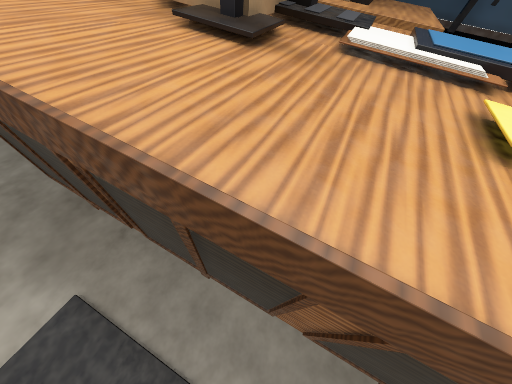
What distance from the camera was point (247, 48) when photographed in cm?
48.0

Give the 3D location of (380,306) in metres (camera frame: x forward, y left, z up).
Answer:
(0.171, -0.116, -0.107)

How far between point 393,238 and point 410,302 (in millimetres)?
62

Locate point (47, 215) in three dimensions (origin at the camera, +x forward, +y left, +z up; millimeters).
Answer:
(1210, 1378, -155)

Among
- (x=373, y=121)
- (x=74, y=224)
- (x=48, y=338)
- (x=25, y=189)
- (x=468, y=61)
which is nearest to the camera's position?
(x=373, y=121)

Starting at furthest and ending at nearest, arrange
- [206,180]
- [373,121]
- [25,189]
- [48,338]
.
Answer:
1. [25,189]
2. [48,338]
3. [373,121]
4. [206,180]

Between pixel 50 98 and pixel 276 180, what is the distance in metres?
0.348

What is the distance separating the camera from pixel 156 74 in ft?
1.125

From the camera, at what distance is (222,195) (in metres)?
0.185

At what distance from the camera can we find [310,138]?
0.275 m

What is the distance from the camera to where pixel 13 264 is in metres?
1.026

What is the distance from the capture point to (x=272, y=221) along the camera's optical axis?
0.569 feet

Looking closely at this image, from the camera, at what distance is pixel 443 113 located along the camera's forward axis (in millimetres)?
373

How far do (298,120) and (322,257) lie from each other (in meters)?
0.225

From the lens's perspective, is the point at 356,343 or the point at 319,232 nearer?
the point at 319,232

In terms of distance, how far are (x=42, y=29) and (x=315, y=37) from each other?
28.59 inches

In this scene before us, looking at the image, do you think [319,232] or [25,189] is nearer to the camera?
[319,232]

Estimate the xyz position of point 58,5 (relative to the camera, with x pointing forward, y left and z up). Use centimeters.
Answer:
(52.7, 56.9, 53.7)

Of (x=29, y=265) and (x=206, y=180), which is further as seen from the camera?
(x=29, y=265)

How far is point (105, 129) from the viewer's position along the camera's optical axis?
0.239 metres

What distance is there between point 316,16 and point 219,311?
137.3 cm

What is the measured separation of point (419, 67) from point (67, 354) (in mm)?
1749

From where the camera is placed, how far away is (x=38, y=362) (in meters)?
0.801
